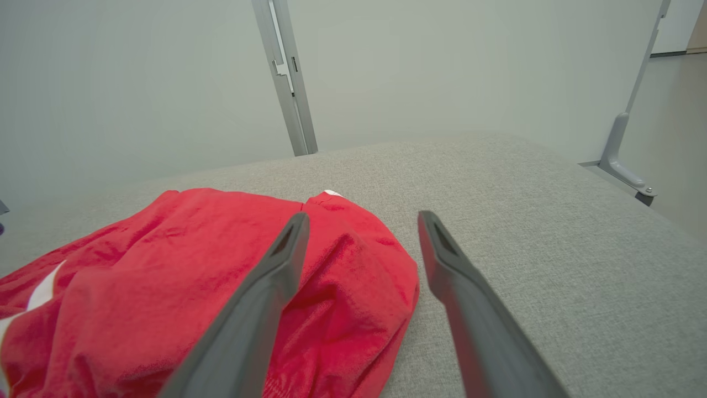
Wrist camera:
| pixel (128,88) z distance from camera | 68.4 centimeters. |
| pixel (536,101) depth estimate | 78.6 centimeters. |
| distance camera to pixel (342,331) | 16.6 centimeters. |
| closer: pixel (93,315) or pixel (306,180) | Pixel (93,315). |
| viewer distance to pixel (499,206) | 29.5 centimeters. |
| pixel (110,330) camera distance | 12.6 centimeters. |
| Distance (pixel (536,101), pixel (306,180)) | 77.3 centimeters. |
